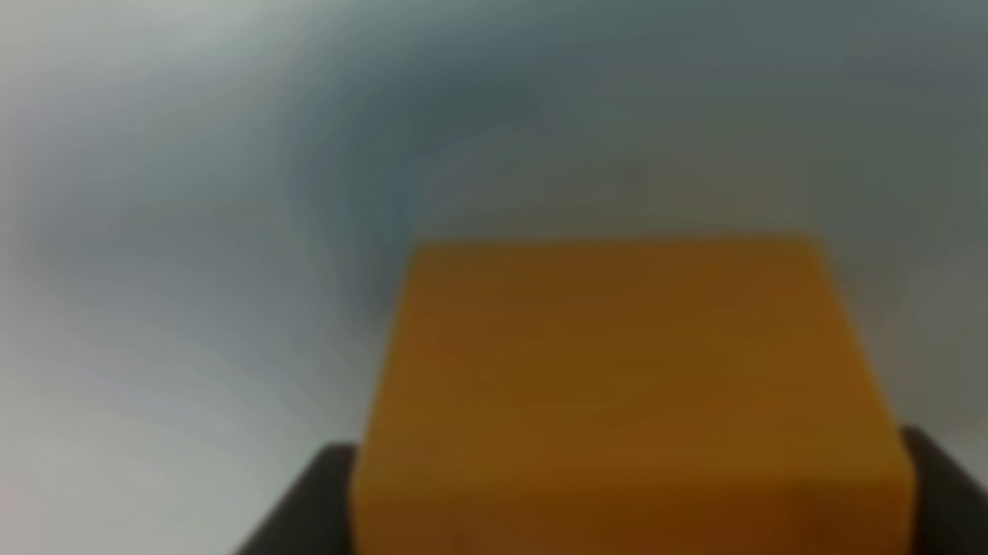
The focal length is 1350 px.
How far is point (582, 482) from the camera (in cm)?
10.5
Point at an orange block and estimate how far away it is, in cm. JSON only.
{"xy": [633, 473], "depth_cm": 10.6}
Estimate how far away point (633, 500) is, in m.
0.11
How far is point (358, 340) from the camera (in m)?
0.14
